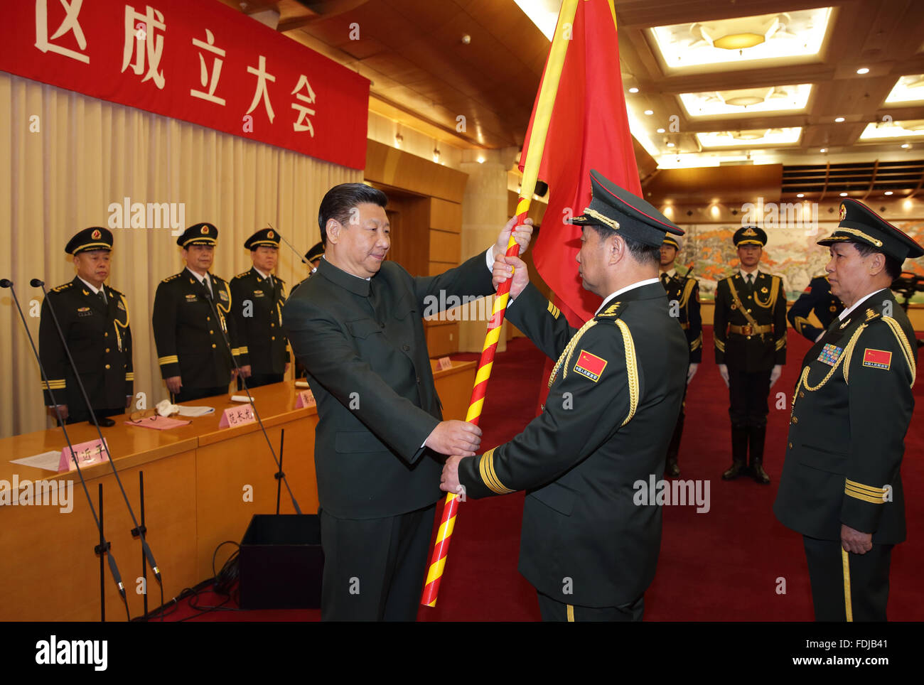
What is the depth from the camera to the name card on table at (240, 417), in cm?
292.2
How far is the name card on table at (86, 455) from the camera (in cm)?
225.8
